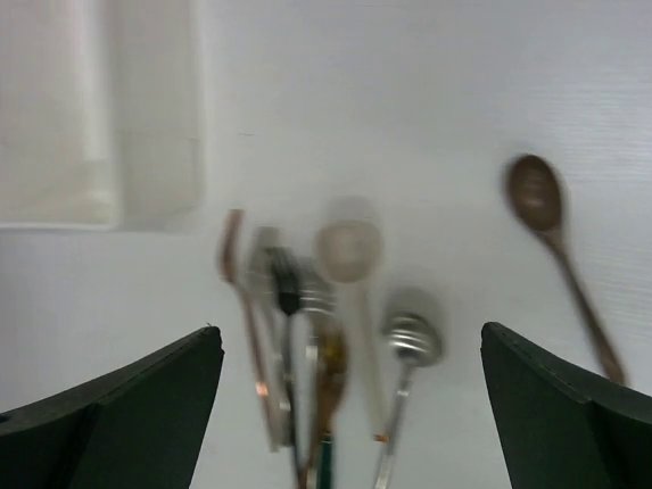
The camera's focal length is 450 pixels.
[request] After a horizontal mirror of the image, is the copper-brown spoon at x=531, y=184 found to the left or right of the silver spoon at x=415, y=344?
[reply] Left
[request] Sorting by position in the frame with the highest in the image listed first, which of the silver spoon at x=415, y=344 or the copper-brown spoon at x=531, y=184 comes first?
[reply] The copper-brown spoon
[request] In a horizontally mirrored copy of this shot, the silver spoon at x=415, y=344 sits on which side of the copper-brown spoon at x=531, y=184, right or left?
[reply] Right
